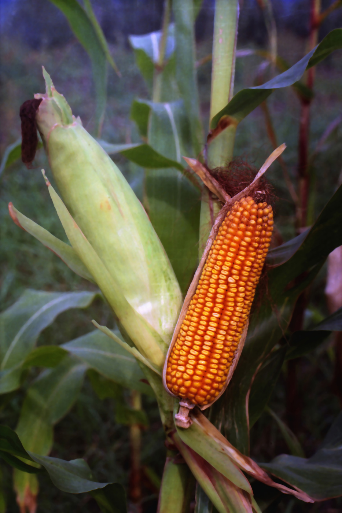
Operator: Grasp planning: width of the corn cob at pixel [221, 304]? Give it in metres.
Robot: 0.049 metres
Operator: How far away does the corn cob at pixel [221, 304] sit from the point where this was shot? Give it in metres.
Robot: 0.354 metres
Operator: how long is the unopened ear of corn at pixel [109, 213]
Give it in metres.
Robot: 0.262 metres
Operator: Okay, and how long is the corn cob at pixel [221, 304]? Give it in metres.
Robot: 0.176 metres
